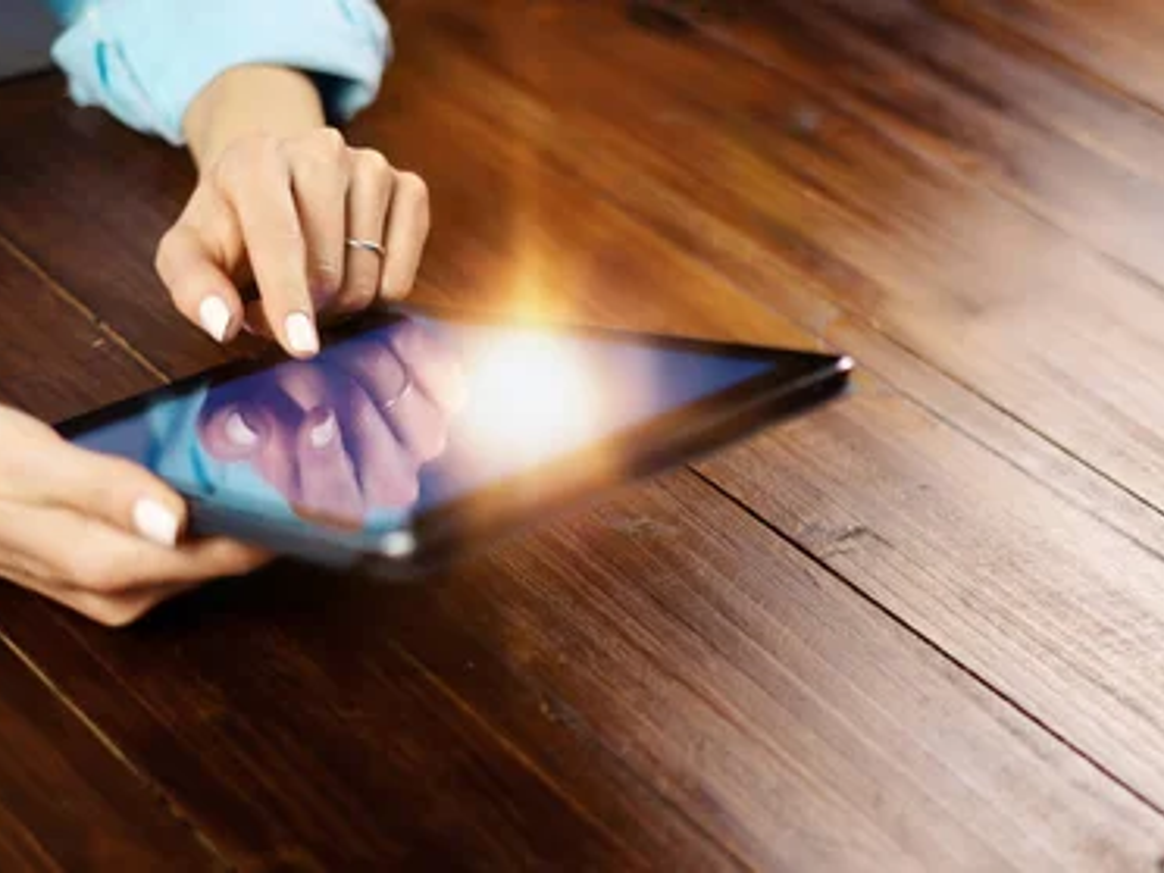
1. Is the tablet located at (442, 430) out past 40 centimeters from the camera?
Yes.
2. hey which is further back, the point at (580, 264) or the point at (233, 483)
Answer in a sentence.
Seen from the camera, of the point at (580, 264) and the point at (233, 483) the further one is the point at (580, 264).
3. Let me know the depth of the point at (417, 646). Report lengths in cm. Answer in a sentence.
The distance between the lens and the point at (417, 646) is 95.9 centimeters.
